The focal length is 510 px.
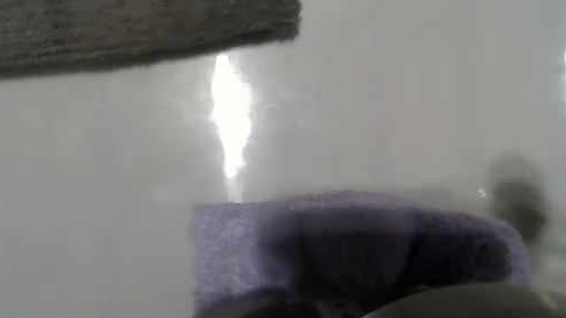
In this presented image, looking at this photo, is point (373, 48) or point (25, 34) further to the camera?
point (373, 48)

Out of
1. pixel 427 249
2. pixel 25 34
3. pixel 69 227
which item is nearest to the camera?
pixel 427 249

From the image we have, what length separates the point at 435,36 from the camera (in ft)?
0.855

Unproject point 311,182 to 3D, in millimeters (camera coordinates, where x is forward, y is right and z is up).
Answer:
(256, 14, -12)

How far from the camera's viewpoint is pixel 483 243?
0.159 metres

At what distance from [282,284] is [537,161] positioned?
16.7 cm

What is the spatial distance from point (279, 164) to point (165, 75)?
7.1cm

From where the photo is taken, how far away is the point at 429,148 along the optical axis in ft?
0.853

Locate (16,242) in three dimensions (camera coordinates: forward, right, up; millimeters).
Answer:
(247, -130, -41)

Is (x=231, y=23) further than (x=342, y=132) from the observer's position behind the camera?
No

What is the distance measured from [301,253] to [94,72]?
14.9cm

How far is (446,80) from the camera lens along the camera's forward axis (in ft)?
0.856

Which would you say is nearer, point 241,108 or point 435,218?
point 435,218

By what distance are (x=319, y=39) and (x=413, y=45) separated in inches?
1.84

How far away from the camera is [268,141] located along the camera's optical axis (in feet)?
0.837

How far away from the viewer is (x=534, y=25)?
0.866ft

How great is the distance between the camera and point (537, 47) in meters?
0.264

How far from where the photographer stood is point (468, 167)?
26.1cm

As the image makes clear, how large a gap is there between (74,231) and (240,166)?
8.7 centimetres

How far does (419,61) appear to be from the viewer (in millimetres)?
260

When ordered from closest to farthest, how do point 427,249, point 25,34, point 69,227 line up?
point 427,249
point 25,34
point 69,227

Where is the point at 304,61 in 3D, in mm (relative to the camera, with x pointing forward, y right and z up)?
(256, 10, 48)

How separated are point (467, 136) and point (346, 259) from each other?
0.426 feet
